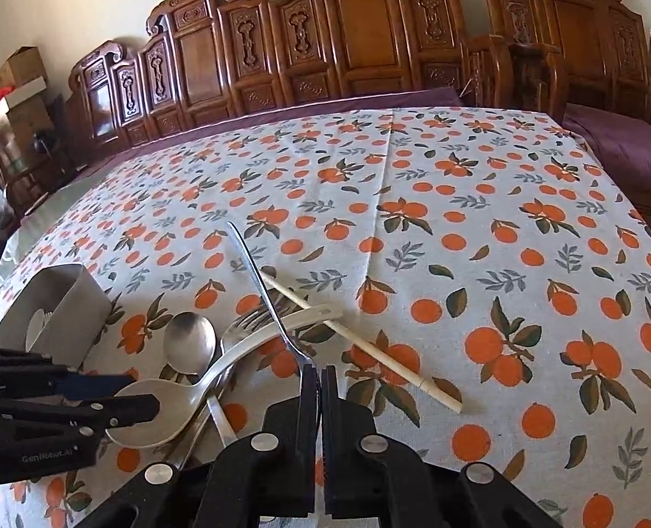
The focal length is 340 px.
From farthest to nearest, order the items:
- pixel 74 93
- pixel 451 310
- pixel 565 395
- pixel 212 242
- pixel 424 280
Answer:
pixel 74 93 → pixel 212 242 → pixel 424 280 → pixel 451 310 → pixel 565 395

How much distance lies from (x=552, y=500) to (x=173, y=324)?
268 millimetres

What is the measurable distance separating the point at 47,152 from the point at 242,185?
5.825 feet

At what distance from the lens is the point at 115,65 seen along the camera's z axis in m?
1.27

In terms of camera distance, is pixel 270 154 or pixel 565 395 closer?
pixel 565 395

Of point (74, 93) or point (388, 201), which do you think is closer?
point (388, 201)

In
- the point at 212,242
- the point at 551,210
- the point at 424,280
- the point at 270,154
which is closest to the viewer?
the point at 424,280

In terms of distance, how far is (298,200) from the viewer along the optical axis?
0.36 metres

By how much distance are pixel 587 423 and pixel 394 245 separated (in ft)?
0.65

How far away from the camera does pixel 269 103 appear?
4.029 feet

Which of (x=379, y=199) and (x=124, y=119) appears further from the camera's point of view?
(x=124, y=119)

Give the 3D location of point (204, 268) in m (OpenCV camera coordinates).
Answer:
(-0.113, 0.003, 0.303)

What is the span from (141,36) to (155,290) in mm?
1643

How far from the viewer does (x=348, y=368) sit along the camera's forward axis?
0.19 m

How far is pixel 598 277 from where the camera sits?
202 mm

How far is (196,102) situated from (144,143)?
39.1 centimetres

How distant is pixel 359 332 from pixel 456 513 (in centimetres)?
15.8

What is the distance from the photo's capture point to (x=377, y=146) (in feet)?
1.44

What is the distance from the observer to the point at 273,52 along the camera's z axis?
1119 millimetres

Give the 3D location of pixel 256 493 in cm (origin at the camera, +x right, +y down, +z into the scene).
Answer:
(-1.5, 4.9, 5.9)

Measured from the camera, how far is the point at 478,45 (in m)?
0.64

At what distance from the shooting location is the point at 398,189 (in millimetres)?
342

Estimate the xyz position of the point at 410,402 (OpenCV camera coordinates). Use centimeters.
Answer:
(4.7, 7.5, 17.0)
